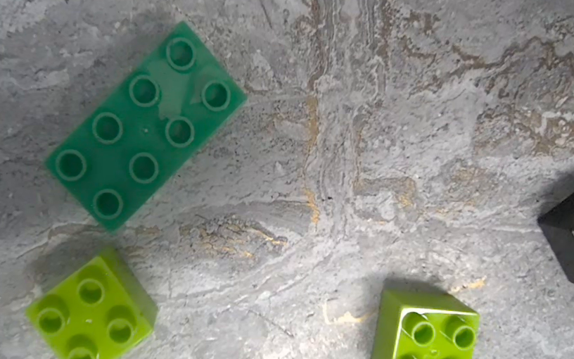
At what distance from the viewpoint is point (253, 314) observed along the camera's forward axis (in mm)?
184

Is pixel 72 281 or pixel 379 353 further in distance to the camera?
pixel 379 353

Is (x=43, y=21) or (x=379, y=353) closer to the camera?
(x=43, y=21)

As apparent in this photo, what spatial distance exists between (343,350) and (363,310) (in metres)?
0.018

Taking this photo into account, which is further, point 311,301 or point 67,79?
point 311,301

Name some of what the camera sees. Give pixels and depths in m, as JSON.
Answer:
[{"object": "loose dark-green brick", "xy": [145, 126], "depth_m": 0.155}, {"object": "lime brick", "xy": [88, 314], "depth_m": 0.155}]

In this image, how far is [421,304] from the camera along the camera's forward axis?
179 millimetres

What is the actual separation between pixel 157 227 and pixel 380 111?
9.4 centimetres

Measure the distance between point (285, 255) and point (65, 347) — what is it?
0.085m

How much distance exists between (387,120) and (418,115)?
0.012 metres

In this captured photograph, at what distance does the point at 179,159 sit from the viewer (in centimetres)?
15.7

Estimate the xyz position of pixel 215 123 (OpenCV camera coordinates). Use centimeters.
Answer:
(-2.4, -1.7, 15.8)

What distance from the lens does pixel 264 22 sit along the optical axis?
0.177 metres

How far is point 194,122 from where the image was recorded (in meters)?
0.158

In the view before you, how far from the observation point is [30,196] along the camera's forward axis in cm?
16.8

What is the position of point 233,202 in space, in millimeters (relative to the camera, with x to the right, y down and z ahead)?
(-21, 9, 180)

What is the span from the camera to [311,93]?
18.1 cm

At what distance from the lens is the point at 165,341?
0.589 ft
